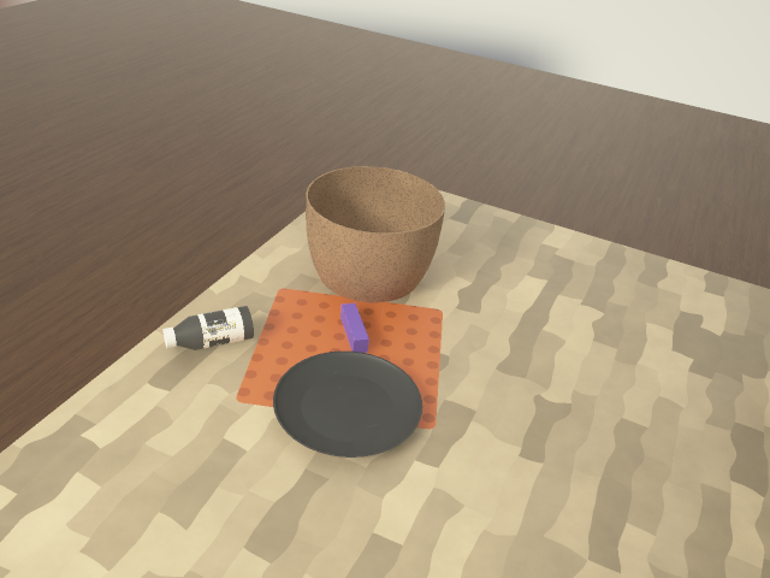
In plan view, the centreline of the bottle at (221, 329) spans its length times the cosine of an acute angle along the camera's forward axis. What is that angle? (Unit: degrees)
62
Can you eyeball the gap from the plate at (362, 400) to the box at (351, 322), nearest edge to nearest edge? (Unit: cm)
1.2
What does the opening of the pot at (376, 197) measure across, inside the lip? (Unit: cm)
23.1
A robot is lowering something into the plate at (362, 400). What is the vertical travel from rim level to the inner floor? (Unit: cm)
1.4
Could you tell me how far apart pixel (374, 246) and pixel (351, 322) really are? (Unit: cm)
12.5
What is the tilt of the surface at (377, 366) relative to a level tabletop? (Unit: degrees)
22
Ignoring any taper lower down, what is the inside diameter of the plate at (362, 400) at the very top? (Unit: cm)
20.4
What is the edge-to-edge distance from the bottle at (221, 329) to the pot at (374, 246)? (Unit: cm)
15.5
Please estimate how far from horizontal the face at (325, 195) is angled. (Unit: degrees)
88
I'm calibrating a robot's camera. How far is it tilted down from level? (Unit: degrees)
35
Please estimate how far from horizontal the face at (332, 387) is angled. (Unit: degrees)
0
